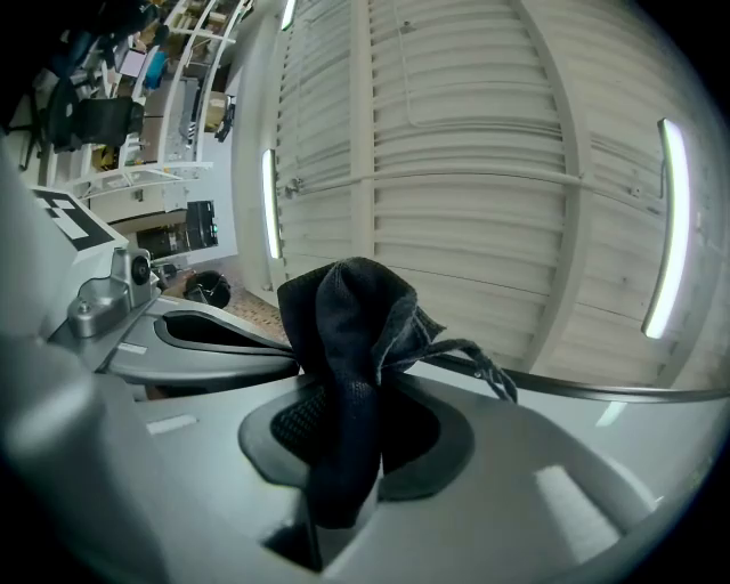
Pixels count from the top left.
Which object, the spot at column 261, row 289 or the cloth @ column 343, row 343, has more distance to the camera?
the spot at column 261, row 289
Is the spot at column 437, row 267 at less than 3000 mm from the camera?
yes
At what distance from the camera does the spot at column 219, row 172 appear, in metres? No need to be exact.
3.98 m
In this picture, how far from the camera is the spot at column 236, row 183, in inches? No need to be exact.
72 in
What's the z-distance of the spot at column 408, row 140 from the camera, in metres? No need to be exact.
0.96 m
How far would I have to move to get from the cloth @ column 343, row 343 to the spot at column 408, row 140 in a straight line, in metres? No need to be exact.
1.41 m
